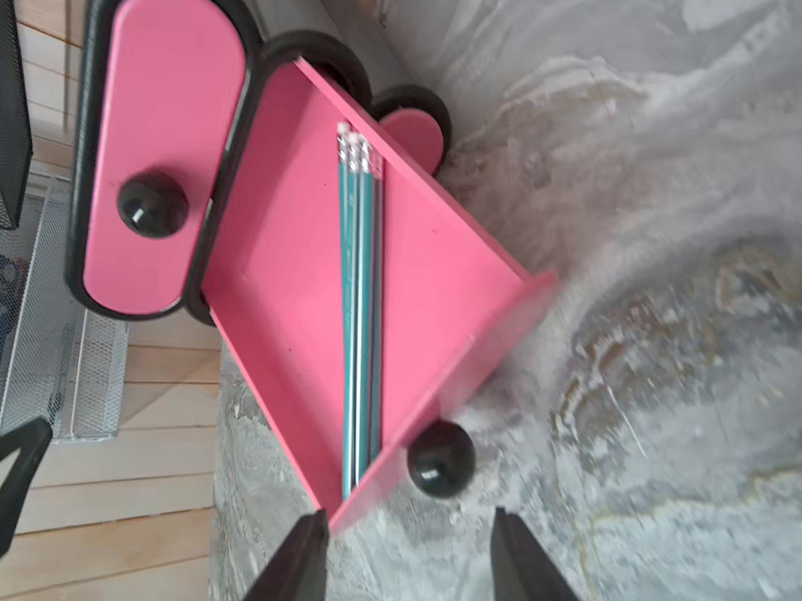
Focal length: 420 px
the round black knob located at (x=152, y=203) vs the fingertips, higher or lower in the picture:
higher
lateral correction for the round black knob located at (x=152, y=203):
12.7 cm left
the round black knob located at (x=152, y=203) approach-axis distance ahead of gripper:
13.5 cm
